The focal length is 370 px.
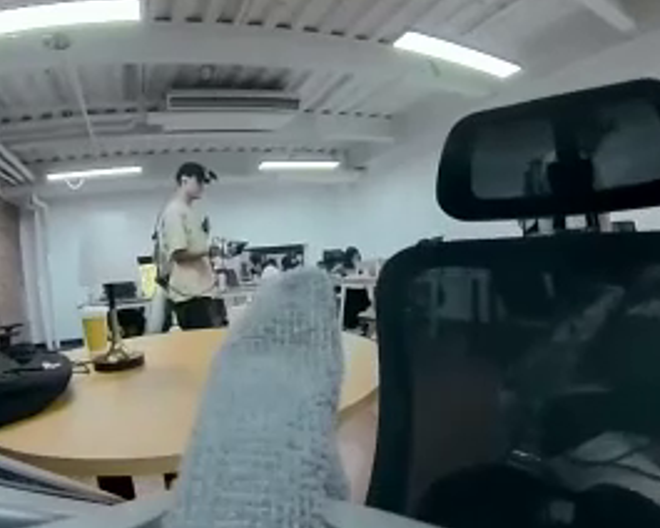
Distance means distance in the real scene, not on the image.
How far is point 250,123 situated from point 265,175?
1.008 m

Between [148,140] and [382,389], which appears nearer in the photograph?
[382,389]

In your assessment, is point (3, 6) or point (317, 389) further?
point (3, 6)

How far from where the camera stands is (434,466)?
40.6cm

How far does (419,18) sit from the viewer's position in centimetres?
295.5

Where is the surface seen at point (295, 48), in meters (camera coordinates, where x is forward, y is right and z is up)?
(2.830, -0.221, 1.726)

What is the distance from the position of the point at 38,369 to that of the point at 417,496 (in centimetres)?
64.8

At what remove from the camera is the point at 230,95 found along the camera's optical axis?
11.284 feet

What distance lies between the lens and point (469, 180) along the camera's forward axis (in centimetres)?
53.4

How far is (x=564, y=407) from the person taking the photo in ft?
1.202

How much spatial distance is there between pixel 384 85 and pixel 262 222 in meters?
2.157

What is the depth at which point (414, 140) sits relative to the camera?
4758 mm

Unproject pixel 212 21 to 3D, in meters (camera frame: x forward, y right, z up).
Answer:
(2.542, -0.807, 1.882)

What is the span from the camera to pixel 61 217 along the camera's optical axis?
4.036 m

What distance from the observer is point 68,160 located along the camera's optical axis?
379.9cm

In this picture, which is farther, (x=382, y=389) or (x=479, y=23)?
(x=479, y=23)

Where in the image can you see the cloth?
(247, 447)

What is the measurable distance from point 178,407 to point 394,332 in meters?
0.349
